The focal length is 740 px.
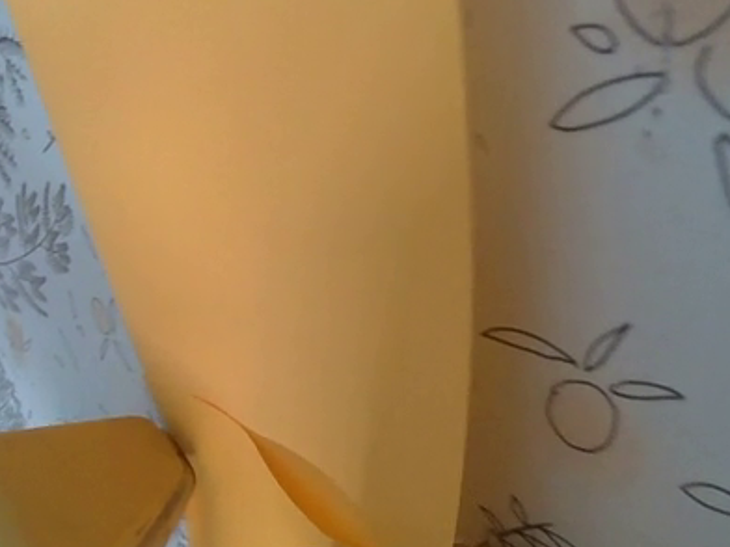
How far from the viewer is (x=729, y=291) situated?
0.194 ft

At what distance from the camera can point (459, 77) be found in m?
0.075

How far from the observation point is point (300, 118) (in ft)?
0.308

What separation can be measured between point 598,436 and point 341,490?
0.044 meters

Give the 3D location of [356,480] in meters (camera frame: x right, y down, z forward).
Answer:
(-0.001, 0.029, 0.102)

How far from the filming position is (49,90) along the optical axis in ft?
0.512

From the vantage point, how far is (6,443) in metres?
0.125

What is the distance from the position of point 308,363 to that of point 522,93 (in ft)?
0.172

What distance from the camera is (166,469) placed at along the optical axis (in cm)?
14.2

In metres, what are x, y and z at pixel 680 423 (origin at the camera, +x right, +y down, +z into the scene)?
(0.029, 0.014, 0.065)

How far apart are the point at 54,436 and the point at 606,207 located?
0.353 ft

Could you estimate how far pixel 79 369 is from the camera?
202 millimetres

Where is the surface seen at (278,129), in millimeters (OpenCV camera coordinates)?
(-11, -19, 98)

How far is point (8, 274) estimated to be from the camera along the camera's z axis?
23.2 centimetres

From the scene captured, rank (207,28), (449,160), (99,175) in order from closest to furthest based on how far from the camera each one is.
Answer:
(449,160)
(207,28)
(99,175)

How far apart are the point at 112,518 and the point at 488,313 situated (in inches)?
3.34

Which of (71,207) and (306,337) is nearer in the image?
(306,337)

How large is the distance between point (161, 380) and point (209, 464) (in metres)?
0.021

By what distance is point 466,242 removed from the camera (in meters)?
0.080

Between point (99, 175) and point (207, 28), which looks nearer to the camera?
point (207, 28)

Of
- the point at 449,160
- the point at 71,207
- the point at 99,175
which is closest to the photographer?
the point at 449,160

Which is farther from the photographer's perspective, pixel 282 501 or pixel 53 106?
pixel 53 106

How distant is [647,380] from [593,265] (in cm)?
1.2
